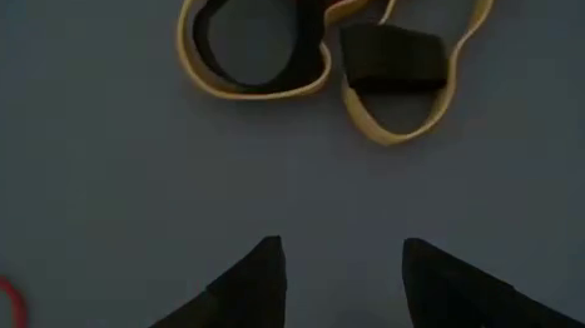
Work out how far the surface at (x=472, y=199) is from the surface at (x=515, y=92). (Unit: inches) 2.2 inches
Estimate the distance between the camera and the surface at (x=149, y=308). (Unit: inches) 7.0 inches
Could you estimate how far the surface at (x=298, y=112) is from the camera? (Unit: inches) 7.4 inches
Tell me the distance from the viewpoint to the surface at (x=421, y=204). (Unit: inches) 7.4 inches
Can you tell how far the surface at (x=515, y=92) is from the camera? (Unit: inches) 7.6 inches
